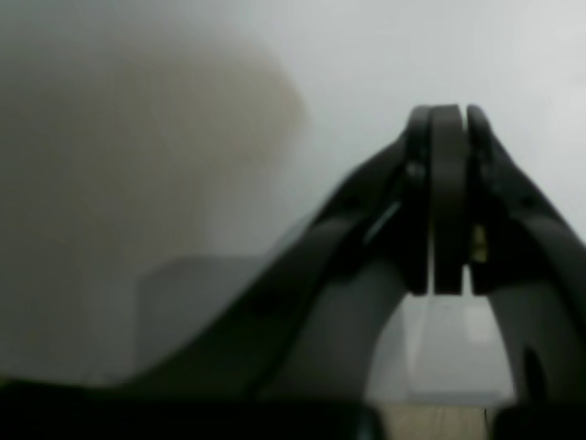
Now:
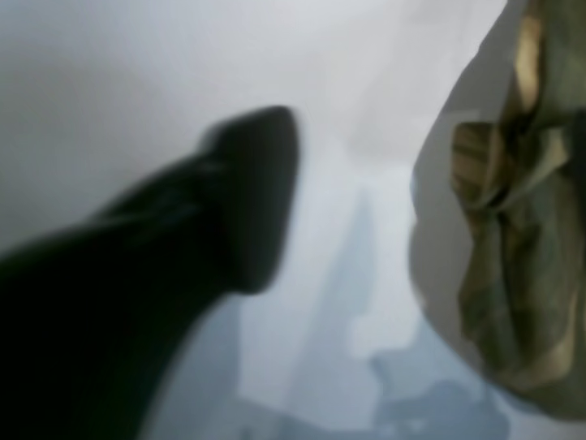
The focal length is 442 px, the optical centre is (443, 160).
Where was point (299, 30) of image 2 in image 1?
out of view
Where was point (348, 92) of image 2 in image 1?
out of view
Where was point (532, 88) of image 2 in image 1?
out of view
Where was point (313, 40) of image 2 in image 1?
out of view
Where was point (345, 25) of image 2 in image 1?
out of view
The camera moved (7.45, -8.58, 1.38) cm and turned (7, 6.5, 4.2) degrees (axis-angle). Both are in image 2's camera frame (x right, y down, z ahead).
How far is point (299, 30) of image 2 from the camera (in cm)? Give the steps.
Match in image 1: out of view, so can't triangulate
Depth by eye ≈ 16.5 cm
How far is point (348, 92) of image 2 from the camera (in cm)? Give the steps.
Match in image 1: out of view, so can't triangulate
Depth by eye ≈ 16.4 cm
